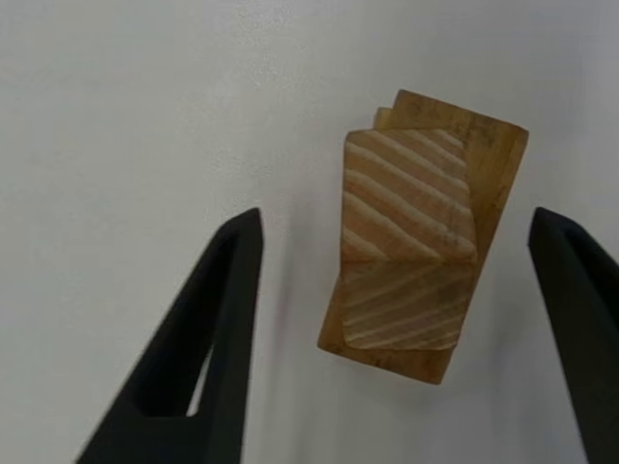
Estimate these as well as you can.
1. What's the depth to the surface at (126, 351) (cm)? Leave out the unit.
17.8
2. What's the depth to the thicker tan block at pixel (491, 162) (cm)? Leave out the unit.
12.8
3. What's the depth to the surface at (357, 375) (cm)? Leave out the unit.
17.5
